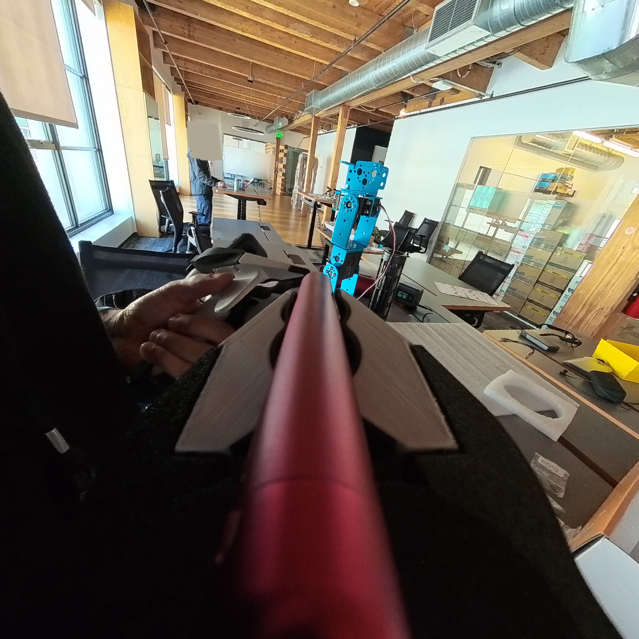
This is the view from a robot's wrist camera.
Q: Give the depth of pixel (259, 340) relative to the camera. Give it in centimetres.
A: 9.6 centimetres
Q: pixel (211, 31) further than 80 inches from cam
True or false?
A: True
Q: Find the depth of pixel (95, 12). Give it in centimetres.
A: 306.6 centimetres
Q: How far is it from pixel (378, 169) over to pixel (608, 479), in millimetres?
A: 535 millimetres
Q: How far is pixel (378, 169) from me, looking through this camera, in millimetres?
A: 329 millimetres
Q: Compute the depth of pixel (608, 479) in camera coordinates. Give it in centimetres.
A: 38.2 centimetres
